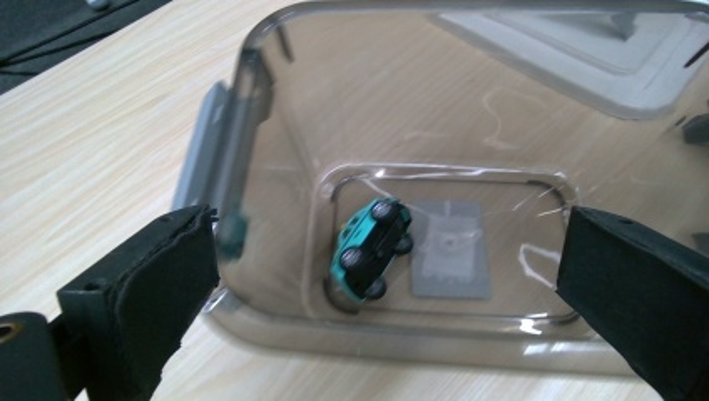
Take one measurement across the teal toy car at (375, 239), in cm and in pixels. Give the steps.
True size ≈ 6.9 cm
Edges: (343, 292), (399, 201)
Size in pixels = √((399 − 343)² + (292 − 201)²) = 107 px
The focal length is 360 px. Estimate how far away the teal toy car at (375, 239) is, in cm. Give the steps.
Distance = focal length × true size ÷ size in pixels = 360 × 6.9 ÷ 107 = 23.2 cm
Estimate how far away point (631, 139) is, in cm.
28.9
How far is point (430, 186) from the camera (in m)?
0.279
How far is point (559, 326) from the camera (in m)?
0.231
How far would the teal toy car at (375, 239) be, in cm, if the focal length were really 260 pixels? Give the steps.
Distance = focal length × true size ÷ size in pixels = 260 × 6.9 ÷ 107 = 16.8 cm
